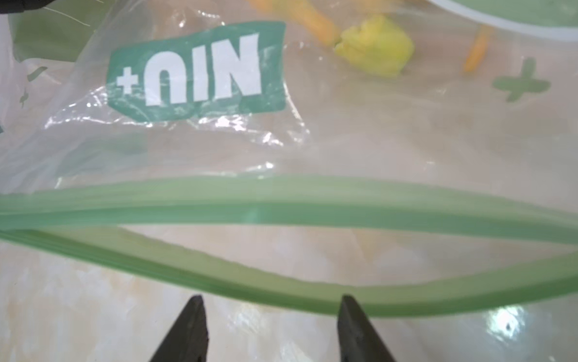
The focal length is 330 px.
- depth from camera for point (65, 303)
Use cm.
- 22.7 cm
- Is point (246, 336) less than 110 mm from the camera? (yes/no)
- no
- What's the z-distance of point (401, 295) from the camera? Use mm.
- 154 mm
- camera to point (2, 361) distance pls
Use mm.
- 232 mm
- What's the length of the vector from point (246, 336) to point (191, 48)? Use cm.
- 13.3 cm
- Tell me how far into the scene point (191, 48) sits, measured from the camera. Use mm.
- 133 mm
